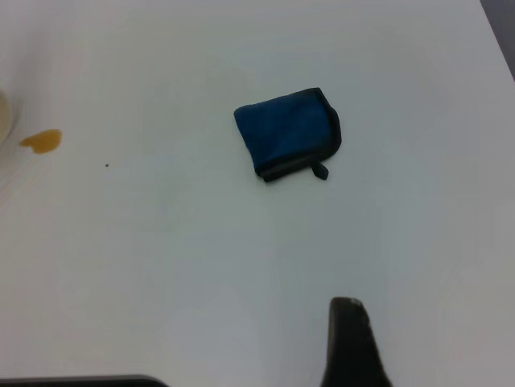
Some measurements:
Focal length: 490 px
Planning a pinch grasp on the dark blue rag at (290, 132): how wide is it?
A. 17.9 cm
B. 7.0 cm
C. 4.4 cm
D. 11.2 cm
D

